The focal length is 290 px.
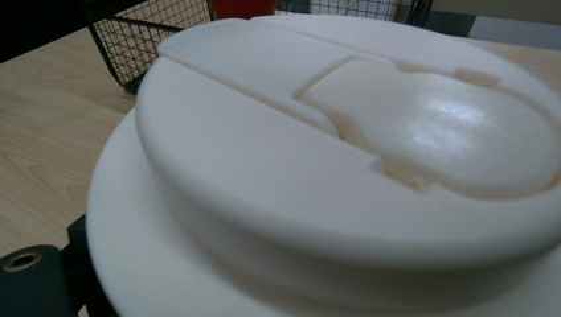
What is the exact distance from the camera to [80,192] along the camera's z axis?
0.856 feet

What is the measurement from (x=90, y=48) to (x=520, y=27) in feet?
8.040

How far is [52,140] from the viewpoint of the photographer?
1.029 ft

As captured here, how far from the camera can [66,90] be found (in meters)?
0.383

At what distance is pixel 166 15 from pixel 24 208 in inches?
18.08

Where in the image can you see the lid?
(344, 152)

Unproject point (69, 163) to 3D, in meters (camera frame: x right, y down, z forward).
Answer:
(-0.213, 0.005, 0.288)

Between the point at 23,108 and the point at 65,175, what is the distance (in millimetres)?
160

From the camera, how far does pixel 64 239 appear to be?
0.228 m

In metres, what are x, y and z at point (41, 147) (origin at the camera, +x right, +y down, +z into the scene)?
(-0.256, -0.012, 0.306)

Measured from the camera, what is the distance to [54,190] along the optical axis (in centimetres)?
26.4

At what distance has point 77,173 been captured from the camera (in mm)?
277

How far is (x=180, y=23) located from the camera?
0.537 meters

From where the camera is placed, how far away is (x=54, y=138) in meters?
0.317

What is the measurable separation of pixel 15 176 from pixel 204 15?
1.393 ft
